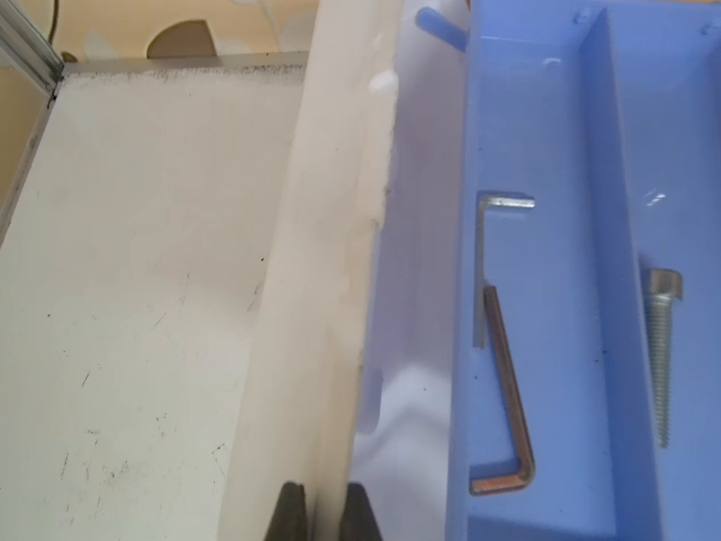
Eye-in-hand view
In this image, the depth of the spot at (159, 62) is roughly 46.5 centimeters.
The distance between the lens and the spot at (535, 14) is 20.5 centimeters.
Along the camera's viewing axis, the spot at (666, 34) is 21.9 centimeters out.
In camera coordinates, the spot at (356, 504) has a depth of 8.0 centimeters.
